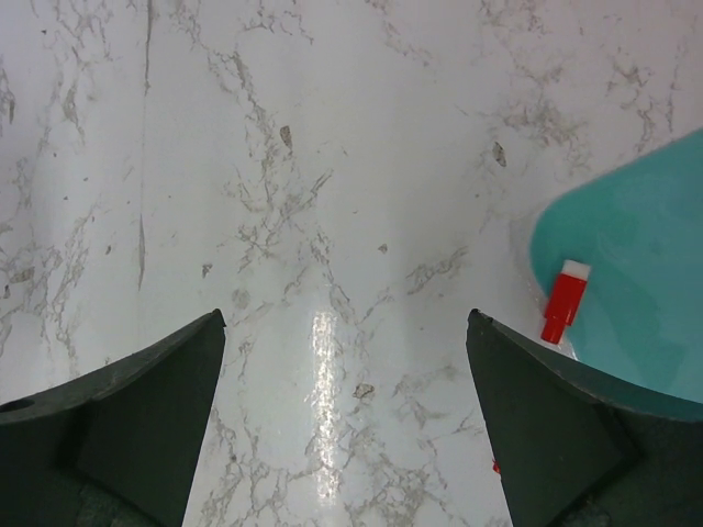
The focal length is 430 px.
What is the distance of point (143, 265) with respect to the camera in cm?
29.6

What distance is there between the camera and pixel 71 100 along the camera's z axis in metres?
0.328

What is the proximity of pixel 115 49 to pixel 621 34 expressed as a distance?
0.333m

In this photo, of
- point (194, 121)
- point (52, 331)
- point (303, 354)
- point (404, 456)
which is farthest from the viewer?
point (52, 331)

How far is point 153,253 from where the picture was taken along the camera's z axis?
29.5 centimetres

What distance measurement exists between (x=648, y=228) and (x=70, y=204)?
37.5 centimetres

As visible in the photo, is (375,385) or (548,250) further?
(375,385)

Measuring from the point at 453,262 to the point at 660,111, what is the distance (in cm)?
12.5

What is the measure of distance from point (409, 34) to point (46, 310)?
32.1 cm

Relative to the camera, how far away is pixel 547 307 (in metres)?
0.210

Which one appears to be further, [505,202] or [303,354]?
[303,354]

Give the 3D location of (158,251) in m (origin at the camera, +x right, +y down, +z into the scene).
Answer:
(-0.131, -0.009, 0.293)

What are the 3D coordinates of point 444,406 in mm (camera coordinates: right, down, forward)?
(51, 77, 231)

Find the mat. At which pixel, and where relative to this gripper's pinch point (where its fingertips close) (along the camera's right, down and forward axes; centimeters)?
[637,264], offset (14.3, -2.1, 5.8)

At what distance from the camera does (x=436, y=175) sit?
240mm

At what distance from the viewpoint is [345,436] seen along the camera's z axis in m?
0.246

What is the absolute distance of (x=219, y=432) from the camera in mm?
270

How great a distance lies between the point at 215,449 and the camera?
0.886ft
